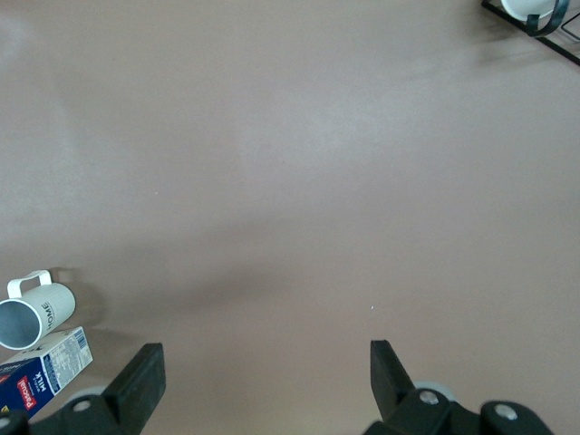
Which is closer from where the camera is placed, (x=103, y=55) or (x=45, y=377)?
(x=45, y=377)

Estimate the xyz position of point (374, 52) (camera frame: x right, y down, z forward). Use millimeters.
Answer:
(137, -278, 581)

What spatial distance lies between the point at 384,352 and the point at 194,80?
1.873 feet

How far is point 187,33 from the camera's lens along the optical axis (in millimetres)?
575

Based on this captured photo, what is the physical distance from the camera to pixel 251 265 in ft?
2.081

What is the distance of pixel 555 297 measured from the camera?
645 mm

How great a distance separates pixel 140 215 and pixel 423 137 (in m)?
0.513

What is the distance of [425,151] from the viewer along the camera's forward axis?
605 millimetres

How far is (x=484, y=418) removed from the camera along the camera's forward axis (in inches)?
3.79

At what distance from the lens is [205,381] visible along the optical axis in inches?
26.26

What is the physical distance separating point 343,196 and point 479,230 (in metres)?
0.254

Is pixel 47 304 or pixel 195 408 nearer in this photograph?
pixel 47 304

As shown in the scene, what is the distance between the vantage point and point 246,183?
613mm

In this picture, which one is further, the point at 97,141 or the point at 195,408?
the point at 195,408

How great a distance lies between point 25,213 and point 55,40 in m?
0.301

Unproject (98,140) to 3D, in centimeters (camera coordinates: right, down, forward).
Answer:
(-33.4, -13.6, 60.0)

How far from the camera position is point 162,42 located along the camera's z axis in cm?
57.7
